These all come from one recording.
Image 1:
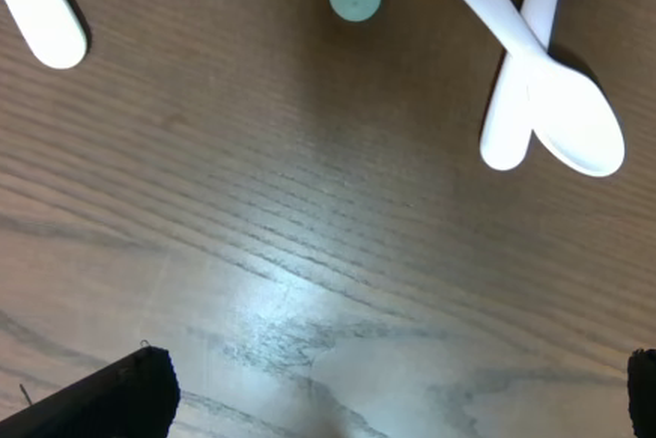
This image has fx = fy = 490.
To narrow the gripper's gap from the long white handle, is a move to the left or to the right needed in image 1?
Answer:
left
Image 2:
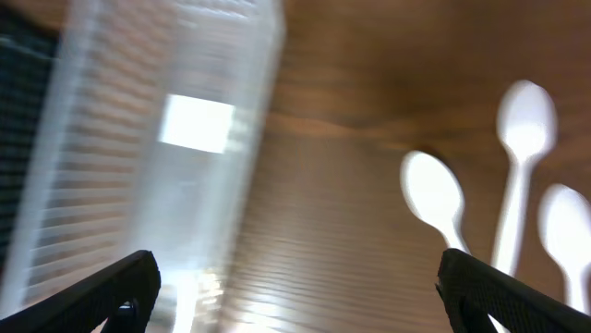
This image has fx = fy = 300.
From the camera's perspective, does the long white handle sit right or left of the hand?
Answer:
right
